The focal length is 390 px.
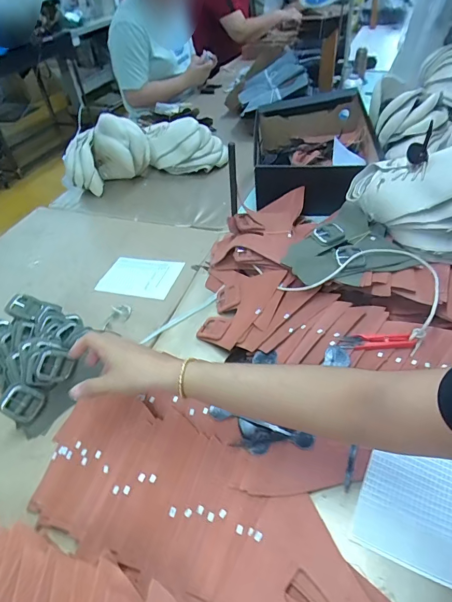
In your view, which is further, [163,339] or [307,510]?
[163,339]

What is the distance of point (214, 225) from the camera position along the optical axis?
2.780ft

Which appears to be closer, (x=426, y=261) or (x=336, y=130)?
(x=426, y=261)

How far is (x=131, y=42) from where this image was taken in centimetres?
138.2

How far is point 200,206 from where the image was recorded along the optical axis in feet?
3.33

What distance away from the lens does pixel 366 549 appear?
1.349 feet

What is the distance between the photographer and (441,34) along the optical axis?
85.5 centimetres

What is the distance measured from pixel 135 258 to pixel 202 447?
0.44m

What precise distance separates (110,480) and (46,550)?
0.353 feet

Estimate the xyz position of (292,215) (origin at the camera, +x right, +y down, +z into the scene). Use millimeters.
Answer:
(127, -164, 747)

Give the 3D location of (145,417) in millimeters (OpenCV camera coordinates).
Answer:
(-104, 151, 507)

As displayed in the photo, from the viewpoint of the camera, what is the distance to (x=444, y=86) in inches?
29.79

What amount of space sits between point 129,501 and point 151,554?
0.06 m

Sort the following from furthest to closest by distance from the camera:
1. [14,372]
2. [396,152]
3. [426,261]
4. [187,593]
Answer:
1. [396,152]
2. [426,261]
3. [14,372]
4. [187,593]

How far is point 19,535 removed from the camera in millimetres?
367

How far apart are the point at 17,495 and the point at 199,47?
79.93 inches

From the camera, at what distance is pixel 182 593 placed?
1.255 ft

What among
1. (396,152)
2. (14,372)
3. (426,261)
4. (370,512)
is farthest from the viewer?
(396,152)

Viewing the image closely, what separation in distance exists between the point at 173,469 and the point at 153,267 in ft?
1.36

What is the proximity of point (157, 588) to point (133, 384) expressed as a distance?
189mm

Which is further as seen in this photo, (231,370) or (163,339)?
(163,339)

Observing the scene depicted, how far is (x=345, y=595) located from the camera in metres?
0.38

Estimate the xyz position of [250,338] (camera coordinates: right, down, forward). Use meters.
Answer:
(0.037, 0.057, 0.596)
